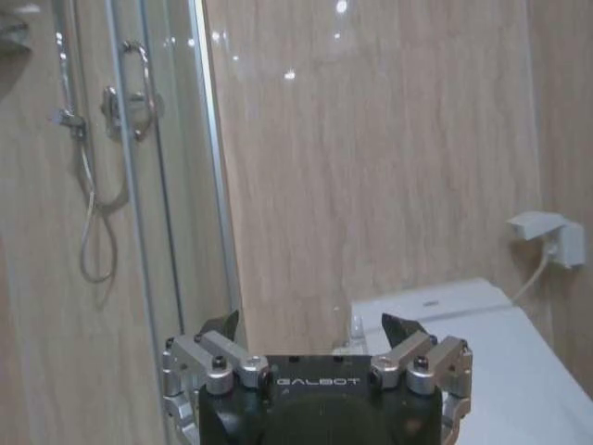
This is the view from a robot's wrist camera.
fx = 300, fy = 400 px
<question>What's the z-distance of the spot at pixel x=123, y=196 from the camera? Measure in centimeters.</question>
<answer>It's roughly 101 centimeters from the lens.</answer>
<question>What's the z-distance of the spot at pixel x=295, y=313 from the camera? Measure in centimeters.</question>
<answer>It's roughly 103 centimeters from the lens.</answer>
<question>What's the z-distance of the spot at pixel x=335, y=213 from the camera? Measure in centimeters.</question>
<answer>It's roughly 100 centimeters from the lens.</answer>
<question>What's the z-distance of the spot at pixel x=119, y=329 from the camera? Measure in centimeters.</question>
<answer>It's roughly 106 centimeters from the lens.</answer>
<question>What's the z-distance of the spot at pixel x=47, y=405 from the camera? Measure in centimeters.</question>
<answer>It's roughly 107 centimeters from the lens.</answer>
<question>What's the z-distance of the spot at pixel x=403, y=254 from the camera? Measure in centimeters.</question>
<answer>It's roughly 99 centimeters from the lens.</answer>
